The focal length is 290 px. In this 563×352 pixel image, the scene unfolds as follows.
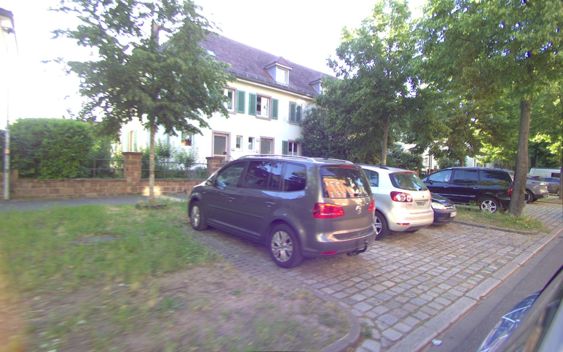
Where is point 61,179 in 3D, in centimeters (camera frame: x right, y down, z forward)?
(-689, 22, 927)

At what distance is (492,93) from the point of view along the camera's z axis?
35.8 feet

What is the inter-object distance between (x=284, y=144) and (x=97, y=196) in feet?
42.3

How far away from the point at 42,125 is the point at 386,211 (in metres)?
10.6

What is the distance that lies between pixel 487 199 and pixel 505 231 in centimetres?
404

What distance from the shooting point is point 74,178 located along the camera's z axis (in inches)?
376

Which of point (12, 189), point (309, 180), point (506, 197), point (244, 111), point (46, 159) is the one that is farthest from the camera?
point (244, 111)

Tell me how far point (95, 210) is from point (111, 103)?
7.89ft

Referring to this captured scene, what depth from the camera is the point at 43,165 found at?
30.3 ft

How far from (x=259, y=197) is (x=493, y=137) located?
76.4ft

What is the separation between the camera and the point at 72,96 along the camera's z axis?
627 cm

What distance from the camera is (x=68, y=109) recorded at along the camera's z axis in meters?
6.36

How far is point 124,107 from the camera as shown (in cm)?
651

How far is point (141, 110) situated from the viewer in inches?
281

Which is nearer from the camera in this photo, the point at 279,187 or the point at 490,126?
the point at 279,187

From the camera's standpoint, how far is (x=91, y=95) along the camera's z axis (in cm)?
645

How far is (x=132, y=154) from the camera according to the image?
35.0 feet

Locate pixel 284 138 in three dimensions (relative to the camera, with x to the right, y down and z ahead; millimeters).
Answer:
(503, -2307, 20692)

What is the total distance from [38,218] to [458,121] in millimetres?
24815

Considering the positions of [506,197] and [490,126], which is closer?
[506,197]

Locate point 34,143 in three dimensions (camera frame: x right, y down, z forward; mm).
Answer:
(-7497, -877, 8972)

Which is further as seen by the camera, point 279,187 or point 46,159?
point 46,159

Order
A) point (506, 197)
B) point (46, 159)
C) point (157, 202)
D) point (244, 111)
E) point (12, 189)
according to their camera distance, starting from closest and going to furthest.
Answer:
point (157, 202) < point (12, 189) < point (46, 159) < point (506, 197) < point (244, 111)
